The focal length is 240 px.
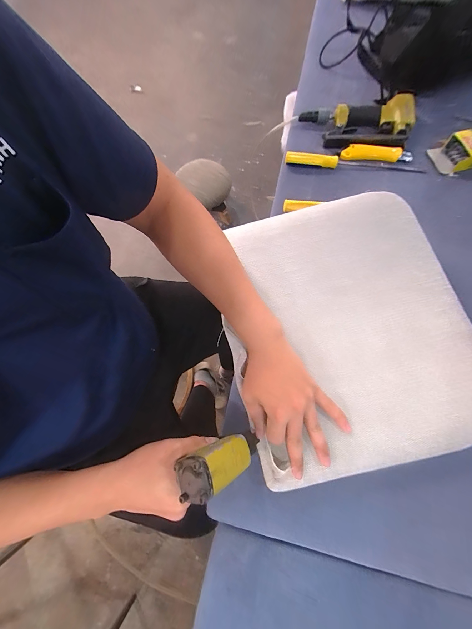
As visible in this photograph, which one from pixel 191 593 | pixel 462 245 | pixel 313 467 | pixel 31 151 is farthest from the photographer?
pixel 191 593

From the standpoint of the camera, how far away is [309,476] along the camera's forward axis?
0.346 m

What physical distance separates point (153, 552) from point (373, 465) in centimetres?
120.6

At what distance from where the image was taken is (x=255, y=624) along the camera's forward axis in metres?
0.358

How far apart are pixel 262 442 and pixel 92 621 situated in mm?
1382

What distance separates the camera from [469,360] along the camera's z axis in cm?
37.1

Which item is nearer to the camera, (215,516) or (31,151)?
(31,151)

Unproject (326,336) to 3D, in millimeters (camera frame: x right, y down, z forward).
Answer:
(147, 35, 395)

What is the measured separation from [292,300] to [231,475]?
0.269m

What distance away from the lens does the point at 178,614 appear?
984 millimetres

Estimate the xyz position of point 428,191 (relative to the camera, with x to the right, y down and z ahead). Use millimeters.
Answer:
(433, -275, 549)

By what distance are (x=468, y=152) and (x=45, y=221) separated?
2.666 ft

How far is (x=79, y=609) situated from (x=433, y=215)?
1882mm

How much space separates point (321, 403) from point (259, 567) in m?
0.275

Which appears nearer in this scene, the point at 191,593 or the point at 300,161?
the point at 300,161

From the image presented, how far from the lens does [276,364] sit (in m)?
0.332

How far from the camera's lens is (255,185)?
5.253 ft

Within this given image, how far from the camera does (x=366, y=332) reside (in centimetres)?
39.0

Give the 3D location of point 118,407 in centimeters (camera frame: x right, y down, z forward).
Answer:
(-18.3, 14.3, 37.8)

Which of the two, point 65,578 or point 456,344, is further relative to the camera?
point 65,578

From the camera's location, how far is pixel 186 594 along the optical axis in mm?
1000

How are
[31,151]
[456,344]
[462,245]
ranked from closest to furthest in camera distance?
[31,151] → [456,344] → [462,245]

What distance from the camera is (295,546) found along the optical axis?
38.0cm
